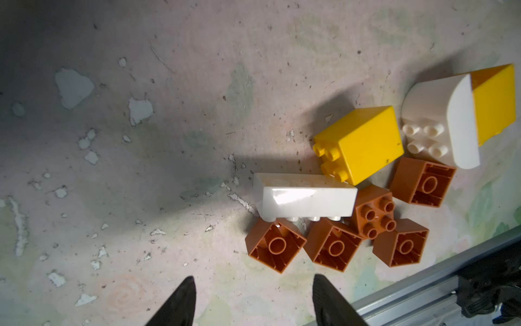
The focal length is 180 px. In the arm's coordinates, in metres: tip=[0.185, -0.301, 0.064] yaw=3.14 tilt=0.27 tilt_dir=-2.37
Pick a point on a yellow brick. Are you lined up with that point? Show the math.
Yellow brick: pixel (364, 144)
Where the gripper would land: (238, 224)
Error right in the image ≈ 0.074 m
Error up in the image ≈ 0.062 m
Image right, in the arm's axes = (cos(yaw), sin(yaw)) = (cos(3.14), sin(3.14)) = (-1.000, 0.002)
Image up, in the arm's axes = (-sin(yaw), cos(yaw)) = (-0.002, -1.000)
Move = error right × image right + error up × image up = 0.074 × (-1.000, 0.002) + 0.062 × (-0.002, -1.000) = (-0.074, -0.062) m
Target = tip + move = (0.185, -0.301) + (-0.074, -0.062) = (0.111, -0.363) m
Distance to move = √((-0.074)² + (-0.062)²) = 0.097 m
Lined up (within 0.02 m)? 0.097 ≥ 0.02, so no
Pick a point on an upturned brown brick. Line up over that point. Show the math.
Upturned brown brick: pixel (275, 245)
Where the gripper would land: (238, 224)
Error right in the image ≈ 0.025 m
Error up in the image ≈ -0.008 m
Image right, in the arm's axes = (cos(yaw), sin(yaw)) = (cos(3.14), sin(3.14)) = (-1.000, 0.002)
Image up, in the arm's axes = (-sin(yaw), cos(yaw)) = (-0.002, -1.000)
Move = error right × image right + error up × image up = 0.025 × (-1.000, 0.002) + (-0.008) × (-0.002, -1.000) = (-0.025, 0.008) m
Target = tip + move = (0.185, -0.301) + (-0.025, 0.008) = (0.160, -0.293) m
Distance to move = √((-0.025)² + 0.008²) = 0.026 m
Lined up to begin with (within 0.02 m)? 0.026 ≥ 0.02, so no
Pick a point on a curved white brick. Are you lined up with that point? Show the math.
Curved white brick: pixel (434, 107)
Where the gripper would land: (238, 224)
Error right in the image ≈ 0.131 m
Error up in the image ≈ 0.083 m
Image right, in the arm's axes = (cos(yaw), sin(yaw)) = (cos(3.14), sin(3.14)) = (-1.000, 0.002)
Image up, in the arm's axes = (-sin(yaw), cos(yaw)) = (-0.002, -1.000)
Move = error right × image right + error up × image up = 0.131 × (-1.000, 0.002) + 0.083 × (-0.002, -1.000) = (-0.131, -0.083) m
Target = tip + move = (0.185, -0.301) + (-0.131, -0.083) = (0.054, -0.384) m
Distance to move = √((-0.131)² + (-0.083)²) = 0.155 m
Lined up (within 0.02 m)? 0.155 ≥ 0.02, so no
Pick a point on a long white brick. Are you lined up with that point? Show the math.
Long white brick: pixel (304, 197)
Where the gripper would land: (238, 224)
Error right in the image ≈ 0.039 m
Error up in the image ≈ 0.031 m
Image right, in the arm's axes = (cos(yaw), sin(yaw)) = (cos(3.14), sin(3.14)) = (-1.000, 0.002)
Image up, in the arm's axes = (-sin(yaw), cos(yaw)) = (-0.002, -1.000)
Move = error right × image right + error up × image up = 0.039 × (-1.000, 0.002) + 0.031 × (-0.002, -1.000) = (-0.039, -0.031) m
Target = tip + move = (0.185, -0.301) + (-0.039, -0.031) = (0.146, -0.332) m
Distance to move = √((-0.039)² + (-0.031)²) = 0.050 m
Lined up (within 0.02 m)? 0.050 ≥ 0.02, so no
